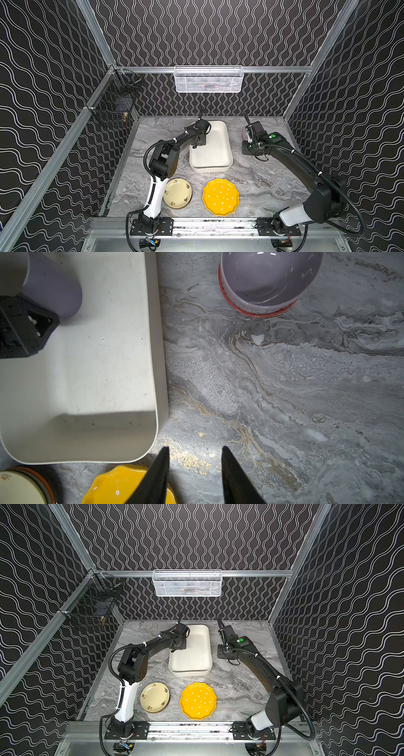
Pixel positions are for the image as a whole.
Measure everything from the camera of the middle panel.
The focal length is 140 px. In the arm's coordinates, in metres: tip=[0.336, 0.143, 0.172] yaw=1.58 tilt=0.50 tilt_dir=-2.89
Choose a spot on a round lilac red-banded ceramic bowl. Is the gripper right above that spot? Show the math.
Round lilac red-banded ceramic bowl: at (268, 278)
Where the gripper would land: (204, 405)
Error right in the picture ≈ 0.102 m
Error up in the picture ≈ 0.191 m
Picture right, in the arm's axes = (cos(yaw), sin(yaw)) = (cos(1.58), sin(1.58)) = (-0.009, 1.000)
Picture up, in the arm's axes = (-sin(yaw), cos(yaw)) = (-1.000, -0.009)
Move = error right * picture right + error up * picture up = 0.102 * (-0.009, 1.000) + 0.191 * (-1.000, -0.009) = (-0.192, 0.100) m
Goal = tip + move = (0.336, 0.143) + (-0.192, 0.100) = (0.144, 0.243) m
Length of the move = sqrt((-0.192)^2 + 0.100^2) = 0.216 m
Lined up (within 0.02 m)? 0.216 >= 0.02, so no
